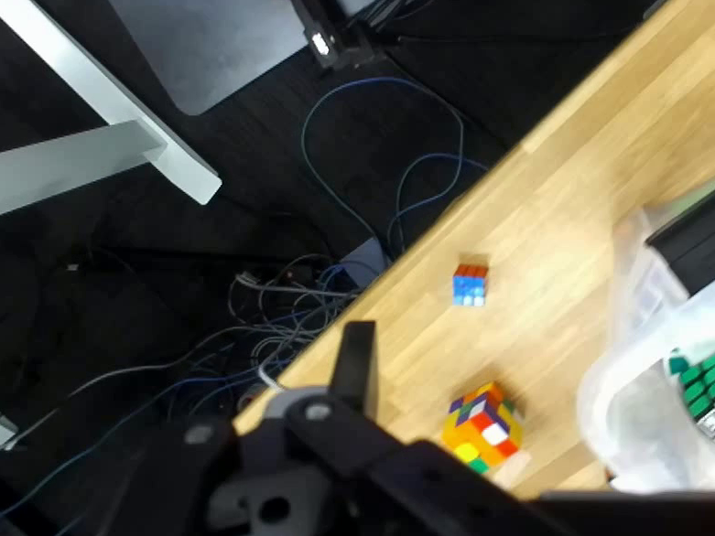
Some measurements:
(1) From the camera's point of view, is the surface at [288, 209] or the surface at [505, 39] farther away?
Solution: the surface at [288, 209]
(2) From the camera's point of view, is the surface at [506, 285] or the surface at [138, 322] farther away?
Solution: the surface at [138, 322]
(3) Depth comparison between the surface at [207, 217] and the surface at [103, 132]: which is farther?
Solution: the surface at [207, 217]
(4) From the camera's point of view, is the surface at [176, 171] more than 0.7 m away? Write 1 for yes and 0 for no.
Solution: 1
